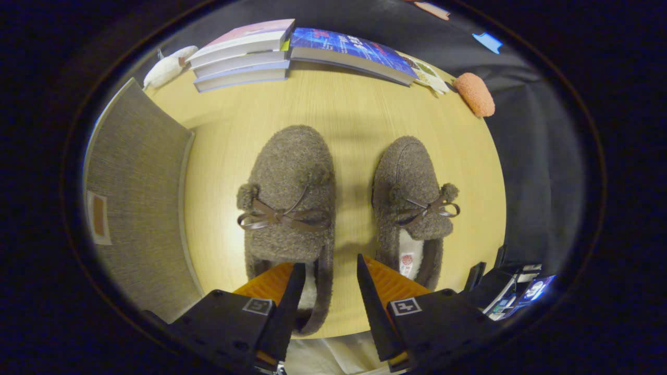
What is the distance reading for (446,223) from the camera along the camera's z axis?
14.0 centimetres

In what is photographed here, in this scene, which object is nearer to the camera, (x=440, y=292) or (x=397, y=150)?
(x=440, y=292)

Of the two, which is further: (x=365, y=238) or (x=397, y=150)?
(x=365, y=238)

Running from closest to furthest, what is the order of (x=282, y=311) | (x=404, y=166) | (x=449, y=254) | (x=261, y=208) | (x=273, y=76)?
(x=282, y=311) → (x=261, y=208) → (x=404, y=166) → (x=273, y=76) → (x=449, y=254)

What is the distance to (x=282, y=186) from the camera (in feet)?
0.425

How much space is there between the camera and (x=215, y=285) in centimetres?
14.1

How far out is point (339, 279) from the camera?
0.185 m

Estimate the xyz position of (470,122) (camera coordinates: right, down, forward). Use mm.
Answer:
(381, -239, 338)

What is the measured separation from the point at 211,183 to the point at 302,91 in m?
0.198

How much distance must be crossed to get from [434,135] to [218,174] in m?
0.357

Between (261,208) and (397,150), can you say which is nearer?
(261,208)

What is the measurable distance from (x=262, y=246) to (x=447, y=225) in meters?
0.165

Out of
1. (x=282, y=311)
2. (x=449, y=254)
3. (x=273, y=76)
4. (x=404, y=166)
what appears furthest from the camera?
(x=449, y=254)

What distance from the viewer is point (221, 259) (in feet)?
0.502

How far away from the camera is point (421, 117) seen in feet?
0.886

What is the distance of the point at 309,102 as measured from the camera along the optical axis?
21.3cm

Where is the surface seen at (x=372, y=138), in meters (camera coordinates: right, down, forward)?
(0.049, -0.092, 0.229)

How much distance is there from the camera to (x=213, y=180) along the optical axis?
16.6cm

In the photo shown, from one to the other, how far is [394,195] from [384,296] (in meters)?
0.105

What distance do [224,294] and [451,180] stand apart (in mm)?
349

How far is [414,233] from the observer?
0.450 ft

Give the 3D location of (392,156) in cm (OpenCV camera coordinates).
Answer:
(5.9, -4.7, 17.6)

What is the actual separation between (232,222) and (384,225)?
0.547 feet
